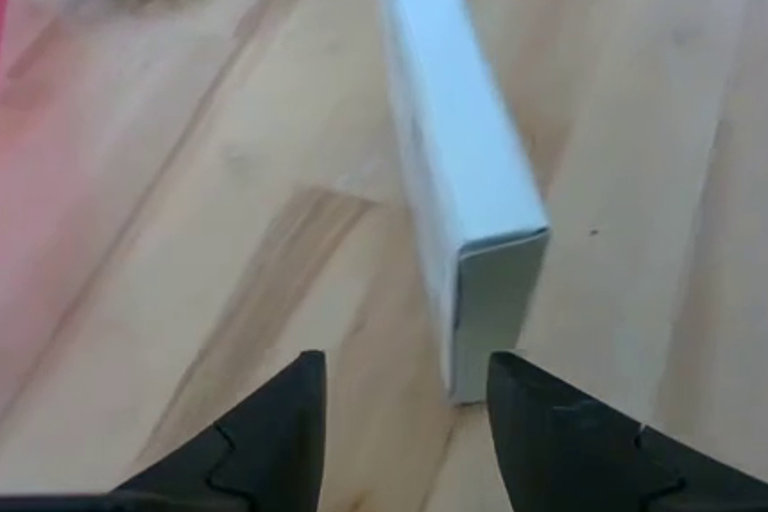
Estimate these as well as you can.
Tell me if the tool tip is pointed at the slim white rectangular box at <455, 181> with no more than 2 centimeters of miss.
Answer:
No
